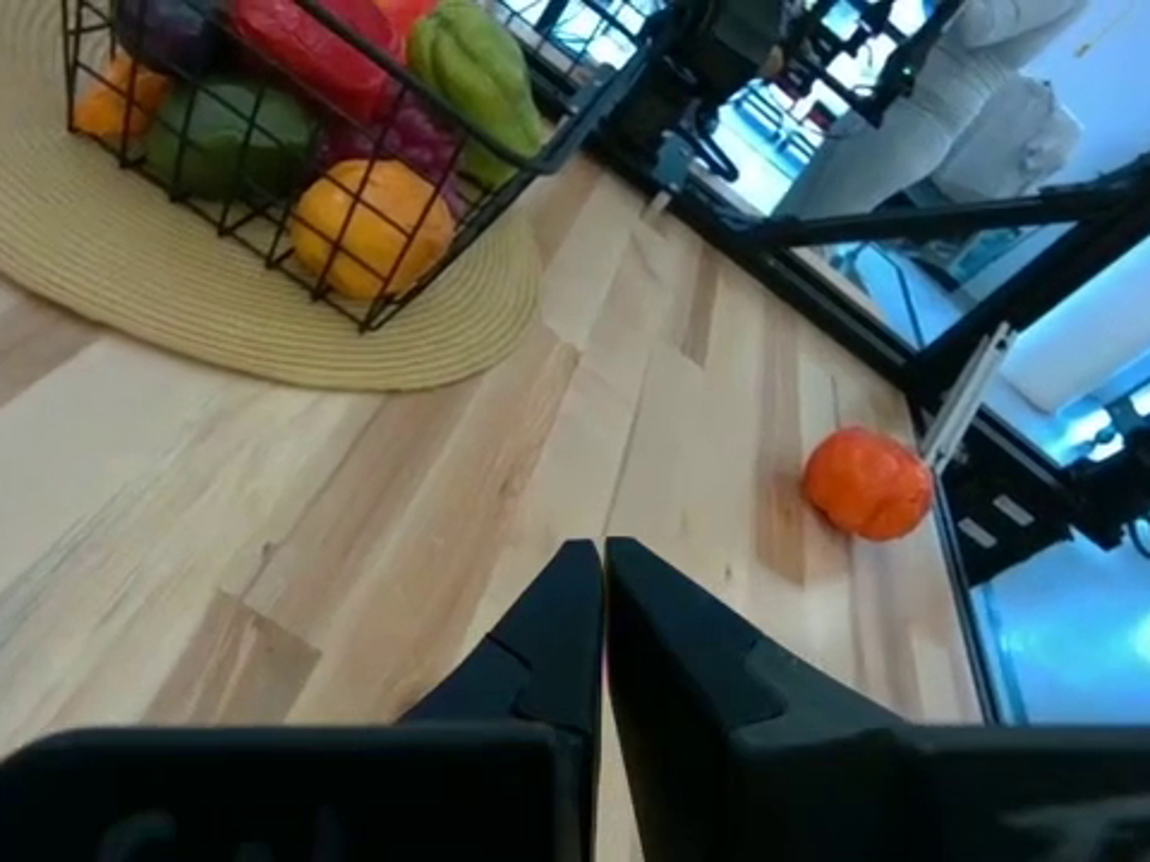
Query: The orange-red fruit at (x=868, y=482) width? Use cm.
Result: 7.7 cm
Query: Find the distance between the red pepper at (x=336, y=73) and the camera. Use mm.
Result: 352 mm
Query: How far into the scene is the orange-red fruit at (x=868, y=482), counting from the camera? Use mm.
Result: 479 mm
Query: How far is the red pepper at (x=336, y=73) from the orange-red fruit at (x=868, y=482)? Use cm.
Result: 37.8 cm
